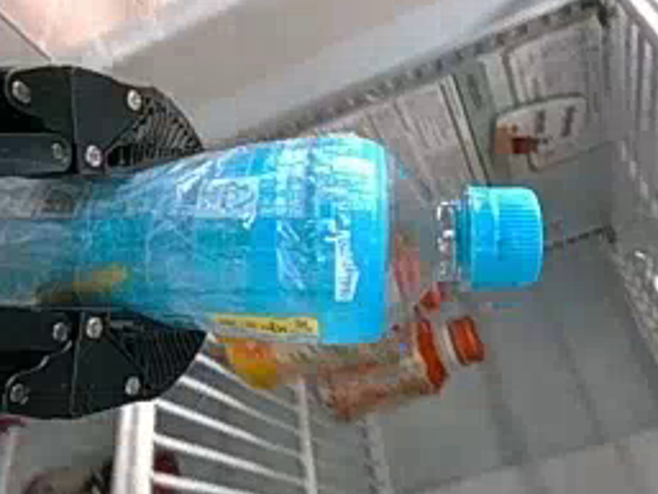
How far is pixel [131, 75] from where the picture was taken? Measure in cm. Number only.
33.9

How far is pixel [116, 213] from where the picture was taken? Measure in cm. Number only.
13.8

How far is pixel [359, 19] from where the picture was taken? Measure in cm. Number only.
32.2

How far is pixel [142, 382] from where the picture was taken? Measure in cm. Number only.
14.8

How far is pixel [60, 351] from where the picture was taken? Measure in cm. Number only.
12.7

How far is pixel [116, 211] from where the picture was taken? Measure in cm. Number only.
13.8

